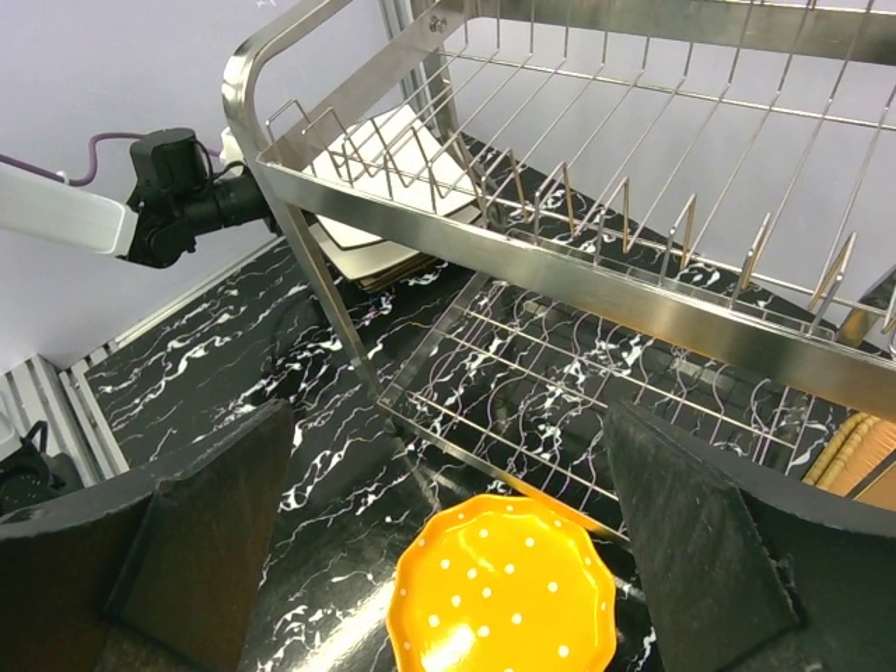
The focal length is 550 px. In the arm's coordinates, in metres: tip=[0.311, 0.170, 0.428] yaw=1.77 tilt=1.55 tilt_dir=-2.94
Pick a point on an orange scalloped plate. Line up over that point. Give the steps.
Orange scalloped plate: at (506, 587)
Going straight down, the gripper lands at: (522, 656)
Error right in the image ≈ -0.010 m
Error up in the image ≈ 0.055 m
Image right, in the arm's axes = (cos(yaw), sin(yaw)) = (cos(1.77), sin(1.77)) = (-0.198, 0.980)
Image up, in the arm's axes = (-sin(yaw), cos(yaw)) = (-0.980, -0.198)
Move = error right · image right + error up · image up = -0.010 · (-0.198, 0.980) + 0.055 · (-0.980, -0.198) = (-0.052, -0.021) m
Target = tip + move = (0.311, 0.170) + (-0.052, -0.021) = (0.259, 0.149) m
Distance to move = √((-0.052)² + (-0.021)²) = 0.056 m
Lined up before moving (within 0.02 m)? 0.056 ≥ 0.02, so no
